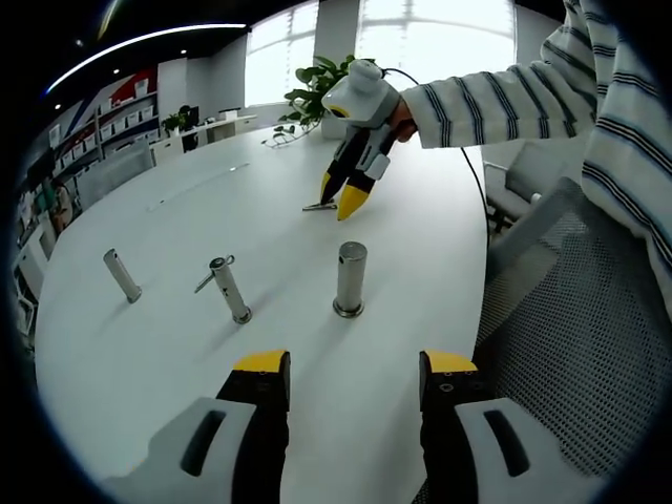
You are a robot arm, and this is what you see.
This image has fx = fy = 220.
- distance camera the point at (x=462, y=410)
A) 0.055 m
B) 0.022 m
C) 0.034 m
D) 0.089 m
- A
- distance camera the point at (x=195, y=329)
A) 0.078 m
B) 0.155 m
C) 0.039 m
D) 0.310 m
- B
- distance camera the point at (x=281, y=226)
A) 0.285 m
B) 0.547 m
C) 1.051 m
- A
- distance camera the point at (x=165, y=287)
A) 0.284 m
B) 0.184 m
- B
